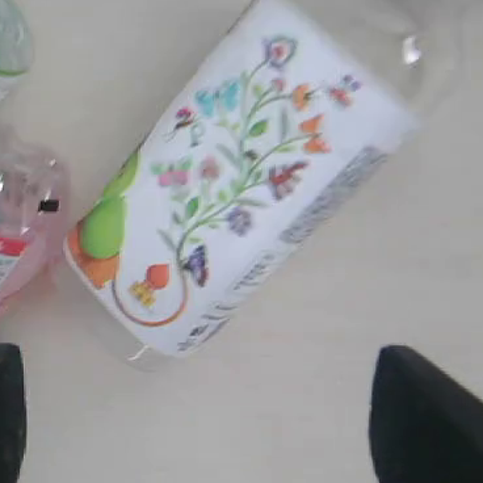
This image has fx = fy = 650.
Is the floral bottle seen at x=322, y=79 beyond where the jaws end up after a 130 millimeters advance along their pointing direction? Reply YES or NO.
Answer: NO
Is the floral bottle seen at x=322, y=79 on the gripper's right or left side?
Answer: Right
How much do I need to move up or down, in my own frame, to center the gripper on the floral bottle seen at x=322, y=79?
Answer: Up by 44 millimeters
